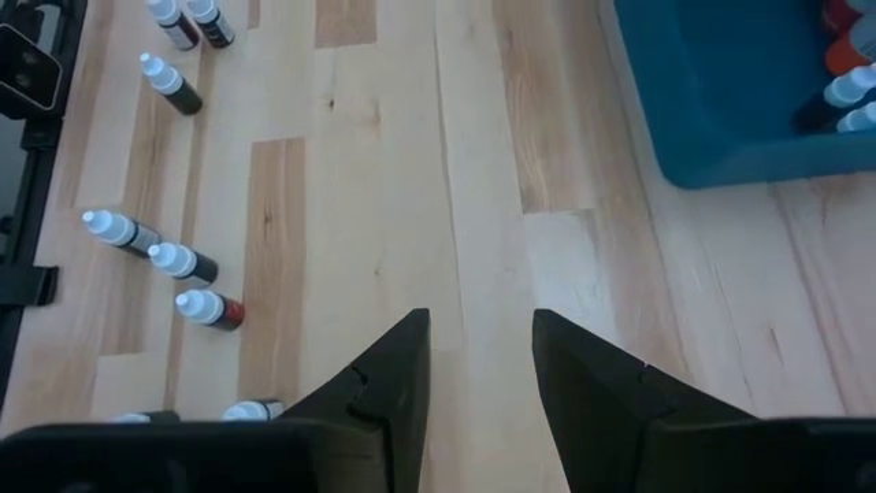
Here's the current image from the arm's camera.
Input: Is the tiny white cap seen at column 174, row 260 currently to the right of your hand? Answer yes or no.
Output: no
Input: Can you tell if your hand is to the left of the small bottle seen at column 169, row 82? Answer yes or no.
Output: no
Input: To get the small bottle to the tiny white cap seen at column 174, row 260, which way does it have to go in the frame: down or up?
Output: down
